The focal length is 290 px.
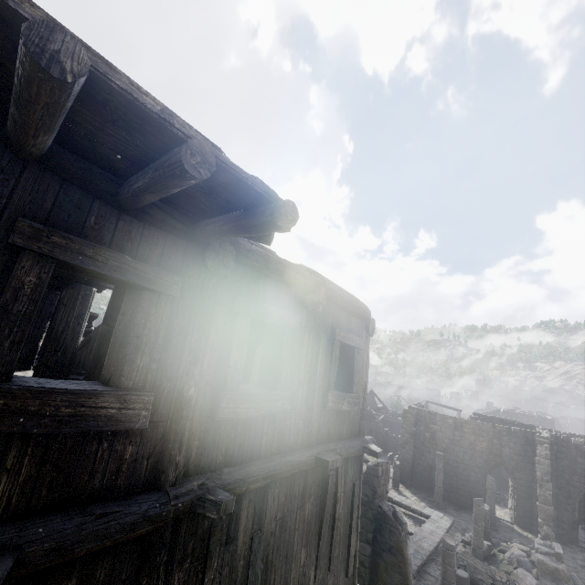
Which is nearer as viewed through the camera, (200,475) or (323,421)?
(200,475)

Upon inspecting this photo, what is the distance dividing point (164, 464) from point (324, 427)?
9.78ft

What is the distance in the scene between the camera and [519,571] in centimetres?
1520

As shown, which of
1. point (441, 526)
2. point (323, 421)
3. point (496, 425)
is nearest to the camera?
point (323, 421)

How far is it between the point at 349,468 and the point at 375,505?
6.76m

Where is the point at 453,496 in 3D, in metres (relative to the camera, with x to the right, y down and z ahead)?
(13.75, 17.42, 24.94)

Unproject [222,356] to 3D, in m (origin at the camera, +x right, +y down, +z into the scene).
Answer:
(-0.83, 0.77, 3.47)

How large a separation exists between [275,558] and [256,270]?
12.7ft

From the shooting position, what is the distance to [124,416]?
2502mm

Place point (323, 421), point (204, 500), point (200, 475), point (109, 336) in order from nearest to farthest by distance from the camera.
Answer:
point (204, 500), point (200, 475), point (109, 336), point (323, 421)

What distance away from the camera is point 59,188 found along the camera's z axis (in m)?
2.34

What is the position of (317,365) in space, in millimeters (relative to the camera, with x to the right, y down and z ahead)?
(431, 1247, 5020)

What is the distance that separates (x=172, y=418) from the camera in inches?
115

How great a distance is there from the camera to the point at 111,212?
2650mm

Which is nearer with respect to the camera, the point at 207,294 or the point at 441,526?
the point at 207,294

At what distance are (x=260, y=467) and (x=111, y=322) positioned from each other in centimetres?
309

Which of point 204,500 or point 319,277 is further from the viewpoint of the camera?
point 319,277

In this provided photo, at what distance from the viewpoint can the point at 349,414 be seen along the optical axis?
5.88 meters

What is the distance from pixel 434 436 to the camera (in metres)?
27.0

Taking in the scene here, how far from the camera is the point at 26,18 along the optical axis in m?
1.25

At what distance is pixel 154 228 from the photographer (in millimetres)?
2961

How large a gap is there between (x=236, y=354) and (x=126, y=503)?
167 centimetres

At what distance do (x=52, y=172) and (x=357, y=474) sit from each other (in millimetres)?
6771
